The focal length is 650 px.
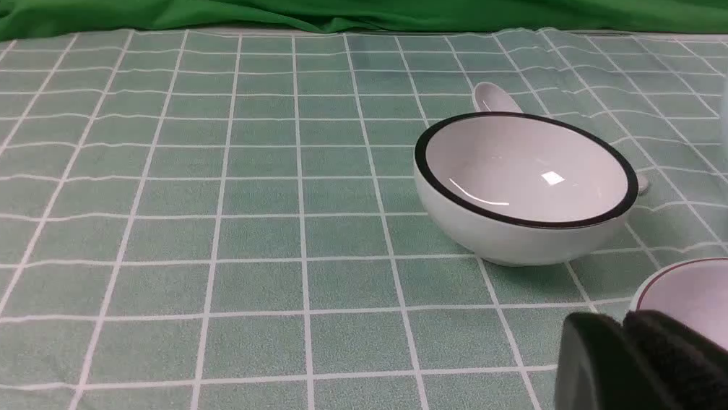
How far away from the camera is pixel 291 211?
382mm

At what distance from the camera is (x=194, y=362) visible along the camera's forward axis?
28.6 cm

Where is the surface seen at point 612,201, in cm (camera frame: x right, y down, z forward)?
(12.3, -0.2, 32.5)

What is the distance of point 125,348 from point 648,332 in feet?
0.796

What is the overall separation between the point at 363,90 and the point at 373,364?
10.93 inches

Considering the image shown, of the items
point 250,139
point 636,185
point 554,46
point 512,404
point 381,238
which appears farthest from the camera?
point 554,46

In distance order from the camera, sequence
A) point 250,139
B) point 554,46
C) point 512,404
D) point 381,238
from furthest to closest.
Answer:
point 554,46
point 250,139
point 381,238
point 512,404

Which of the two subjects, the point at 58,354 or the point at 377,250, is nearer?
the point at 58,354

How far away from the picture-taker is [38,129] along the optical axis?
0.438 metres

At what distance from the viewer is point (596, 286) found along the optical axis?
13.54 inches

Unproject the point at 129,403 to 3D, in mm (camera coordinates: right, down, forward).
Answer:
(-95, 80, 267)

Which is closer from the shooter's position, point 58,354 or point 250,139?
point 58,354

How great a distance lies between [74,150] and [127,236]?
101 millimetres

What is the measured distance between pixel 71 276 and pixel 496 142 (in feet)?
0.785

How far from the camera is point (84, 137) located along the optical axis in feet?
1.425

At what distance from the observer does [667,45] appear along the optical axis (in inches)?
24.96

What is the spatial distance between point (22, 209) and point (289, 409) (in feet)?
0.671

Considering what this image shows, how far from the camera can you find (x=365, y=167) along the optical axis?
42.7 centimetres

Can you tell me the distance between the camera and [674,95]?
54.0 cm

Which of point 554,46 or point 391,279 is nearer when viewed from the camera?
point 391,279

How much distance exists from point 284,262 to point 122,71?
26.6 centimetres

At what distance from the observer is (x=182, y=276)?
0.331m

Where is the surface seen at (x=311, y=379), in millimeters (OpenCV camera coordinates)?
(-23, 75, 283)
